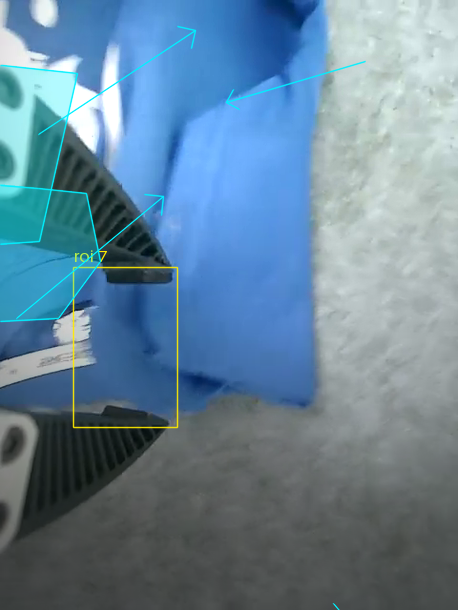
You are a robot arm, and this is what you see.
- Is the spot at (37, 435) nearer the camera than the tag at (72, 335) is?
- yes
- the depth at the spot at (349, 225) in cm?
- The spot at (349, 225) has a depth from the camera of 17.5 centimetres.
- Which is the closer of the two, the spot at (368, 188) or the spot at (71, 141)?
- Of the spot at (368, 188) and the spot at (71, 141), the shallower in depth is the spot at (71, 141).
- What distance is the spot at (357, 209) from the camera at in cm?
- The spot at (357, 209) is at a depth of 17.4 centimetres.
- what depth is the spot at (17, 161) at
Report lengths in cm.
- The spot at (17, 161) lies at roughly 7.3 centimetres from the camera.
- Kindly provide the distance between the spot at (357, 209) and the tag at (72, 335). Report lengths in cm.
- Measured in 3D, the distance from the spot at (357, 209) to the tag at (72, 335) is 12.4 centimetres.
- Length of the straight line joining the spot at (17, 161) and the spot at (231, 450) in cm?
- A straight line from the spot at (17, 161) to the spot at (231, 450) would be 14.4 centimetres long.
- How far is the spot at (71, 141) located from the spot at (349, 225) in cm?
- The 3D distance between the spot at (71, 141) and the spot at (349, 225) comes to 12.0 centimetres.
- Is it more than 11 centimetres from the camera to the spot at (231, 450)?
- yes
